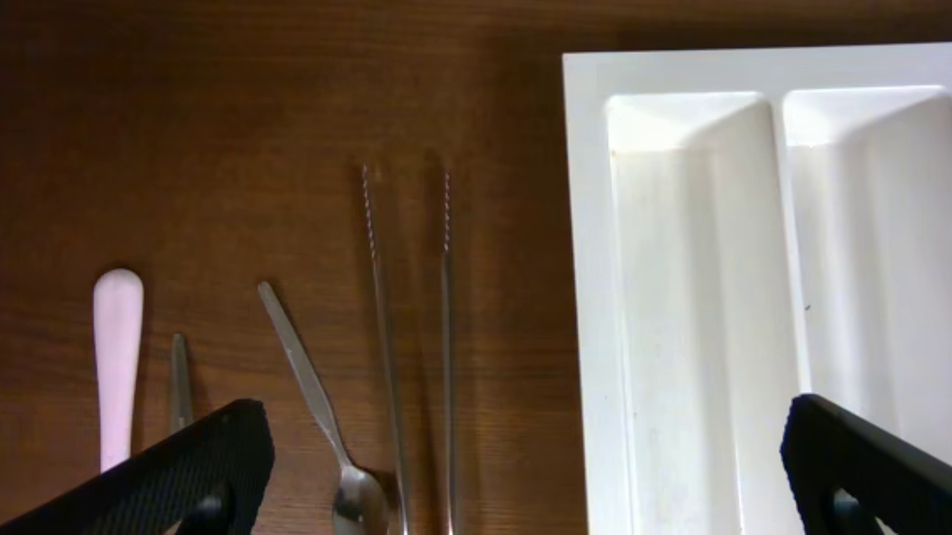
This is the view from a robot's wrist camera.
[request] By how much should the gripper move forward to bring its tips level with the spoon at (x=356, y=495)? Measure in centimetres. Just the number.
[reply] 10.5
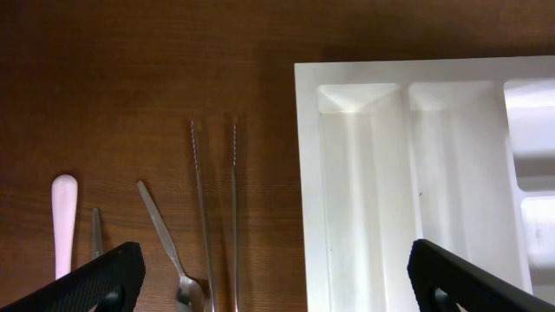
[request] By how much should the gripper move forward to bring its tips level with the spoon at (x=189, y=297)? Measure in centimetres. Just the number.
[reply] 10.2
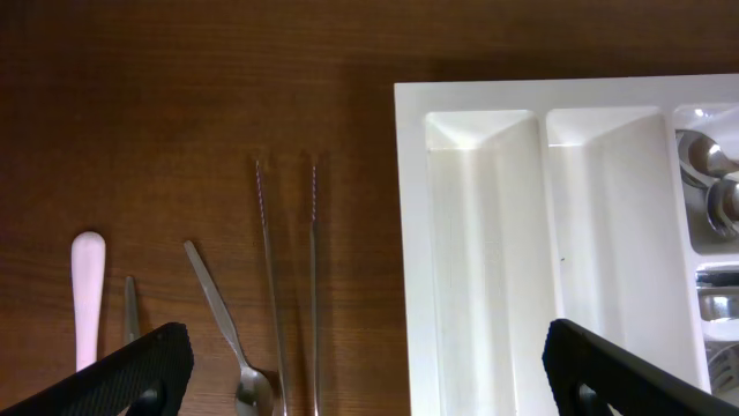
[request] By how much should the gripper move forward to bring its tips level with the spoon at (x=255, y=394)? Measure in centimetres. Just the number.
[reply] 10.4
